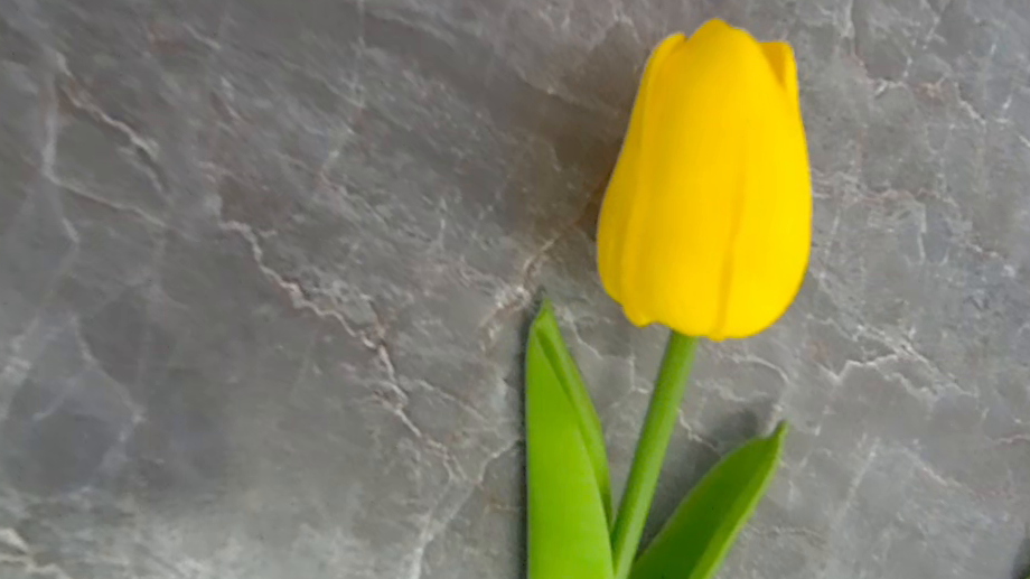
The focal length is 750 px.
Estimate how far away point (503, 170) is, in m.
0.125
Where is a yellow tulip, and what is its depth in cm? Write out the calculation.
Position in the image: (709, 190)
Edges: (618, 159), (812, 200)
Apparent span = sqrt((812 - 618)^2 + (200 - 159)^2) = 198 px
Physical span: about 2.9 cm
Depth = focal length * physical span / apparent span = 750 * 2.9 / 198 = 11.0 cm
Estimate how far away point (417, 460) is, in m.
0.129
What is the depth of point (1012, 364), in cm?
20.2
